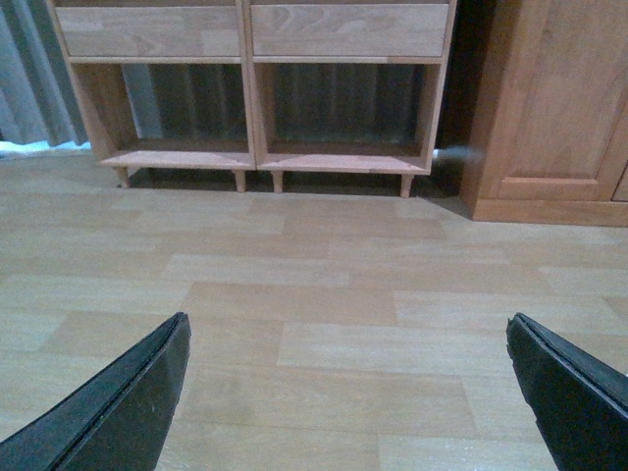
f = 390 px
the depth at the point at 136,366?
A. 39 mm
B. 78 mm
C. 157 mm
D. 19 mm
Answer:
B
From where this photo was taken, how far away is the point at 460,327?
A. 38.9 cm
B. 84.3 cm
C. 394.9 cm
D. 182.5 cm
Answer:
B
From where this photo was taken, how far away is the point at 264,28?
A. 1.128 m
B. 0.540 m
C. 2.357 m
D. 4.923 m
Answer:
A
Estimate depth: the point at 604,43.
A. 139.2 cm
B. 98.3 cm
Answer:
B
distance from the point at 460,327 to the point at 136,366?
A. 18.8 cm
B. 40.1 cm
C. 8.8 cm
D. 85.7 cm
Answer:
D
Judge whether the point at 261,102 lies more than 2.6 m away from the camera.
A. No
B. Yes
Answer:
A
